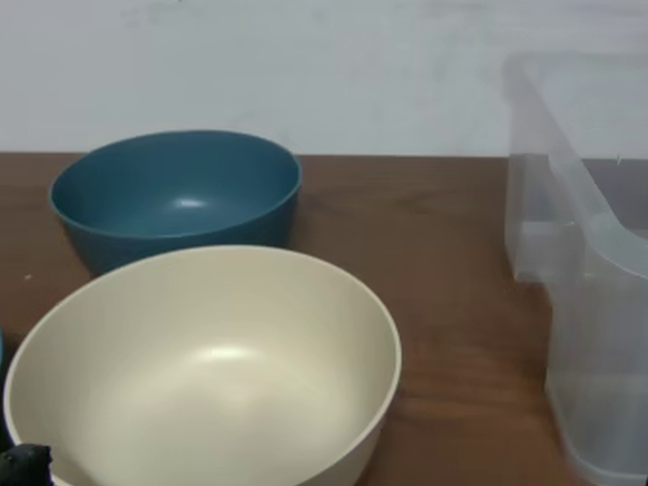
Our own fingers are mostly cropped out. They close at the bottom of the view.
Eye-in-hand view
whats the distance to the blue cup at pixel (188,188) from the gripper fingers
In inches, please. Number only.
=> 16.3
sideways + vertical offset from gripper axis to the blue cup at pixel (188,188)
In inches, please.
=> 4.6 to the left, 3.7 down
